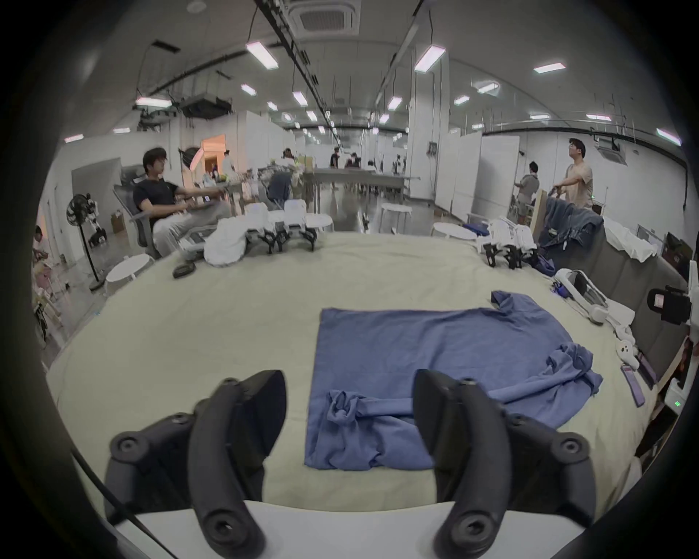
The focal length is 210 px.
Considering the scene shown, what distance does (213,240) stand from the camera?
679 mm

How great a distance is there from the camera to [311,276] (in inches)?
23.17

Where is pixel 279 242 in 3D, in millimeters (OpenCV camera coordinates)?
(-275, -144, 759)

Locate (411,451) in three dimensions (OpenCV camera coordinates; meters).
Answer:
(0.078, 0.217, 0.194)

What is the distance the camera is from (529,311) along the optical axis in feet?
1.38

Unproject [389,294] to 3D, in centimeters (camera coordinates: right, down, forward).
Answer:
(10.1, 3.8, 51.7)

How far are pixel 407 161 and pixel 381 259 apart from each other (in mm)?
5742

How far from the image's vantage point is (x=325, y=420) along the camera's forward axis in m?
0.23

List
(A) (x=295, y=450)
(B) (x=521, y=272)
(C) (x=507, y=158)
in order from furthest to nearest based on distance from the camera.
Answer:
(C) (x=507, y=158), (B) (x=521, y=272), (A) (x=295, y=450)

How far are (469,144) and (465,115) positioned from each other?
4001 millimetres

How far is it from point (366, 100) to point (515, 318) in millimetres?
8114

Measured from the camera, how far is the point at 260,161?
568.6 centimetres

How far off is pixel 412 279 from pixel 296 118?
316.42 inches

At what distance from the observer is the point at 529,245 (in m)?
0.71

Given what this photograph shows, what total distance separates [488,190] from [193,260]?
4118 mm

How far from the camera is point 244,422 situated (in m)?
0.06

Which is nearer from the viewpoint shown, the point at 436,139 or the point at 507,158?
the point at 507,158

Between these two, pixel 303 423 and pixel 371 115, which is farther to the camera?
pixel 371 115

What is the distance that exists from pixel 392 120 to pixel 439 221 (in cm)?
471.3

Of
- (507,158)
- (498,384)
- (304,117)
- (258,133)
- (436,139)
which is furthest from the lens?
(304,117)

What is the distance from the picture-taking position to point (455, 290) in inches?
21.51

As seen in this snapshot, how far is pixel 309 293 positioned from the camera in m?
0.51

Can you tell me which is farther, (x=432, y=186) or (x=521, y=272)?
(x=432, y=186)
